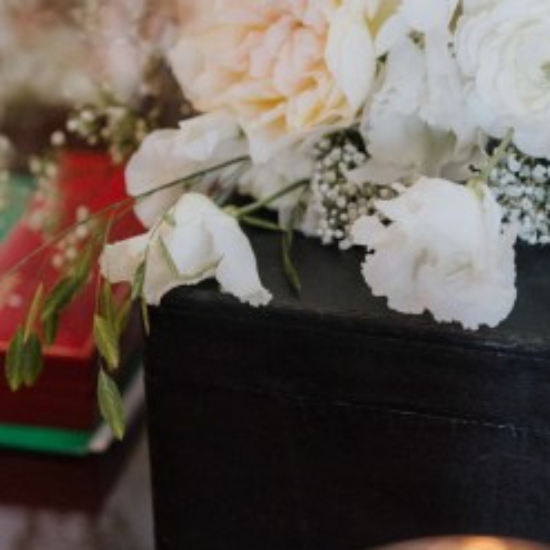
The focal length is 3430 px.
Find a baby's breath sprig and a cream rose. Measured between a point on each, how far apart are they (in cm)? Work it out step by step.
Baby's breath sprig: at (341, 188), depth ~ 109.2 cm
Cream rose: at (277, 34), depth ~ 108.7 cm
Offset across the image ~ 5.3 cm
Depth offset = 109.2 - 108.7 = 0.5 cm
Straight-line distance = sqrt(offset across the image**2 + depth offset**2) = sqrt(5.3**2 + 0.5**2) = 5.3 cm
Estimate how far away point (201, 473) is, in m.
1.102
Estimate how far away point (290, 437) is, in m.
1.085
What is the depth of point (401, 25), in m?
1.073
